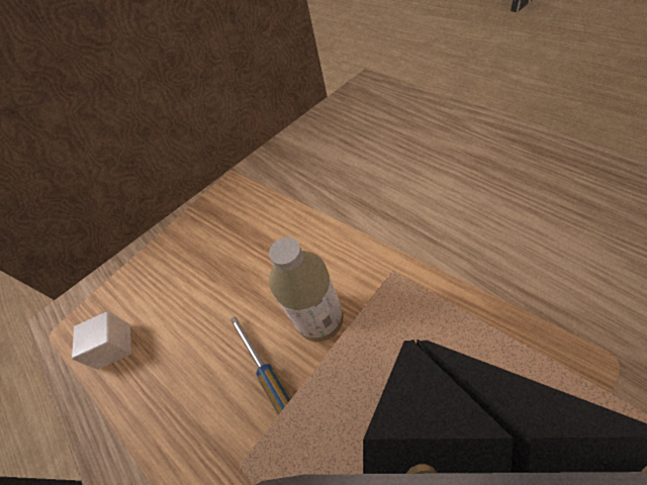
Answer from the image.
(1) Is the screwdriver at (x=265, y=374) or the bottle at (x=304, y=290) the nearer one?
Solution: bottle
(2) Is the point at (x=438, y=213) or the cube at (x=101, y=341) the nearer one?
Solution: cube at (x=101, y=341)
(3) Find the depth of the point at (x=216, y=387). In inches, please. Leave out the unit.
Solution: 16.8
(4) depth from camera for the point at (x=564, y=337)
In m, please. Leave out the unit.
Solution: 0.382
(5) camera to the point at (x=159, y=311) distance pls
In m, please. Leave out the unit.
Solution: 0.510
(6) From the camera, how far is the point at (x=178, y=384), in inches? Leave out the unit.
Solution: 17.3
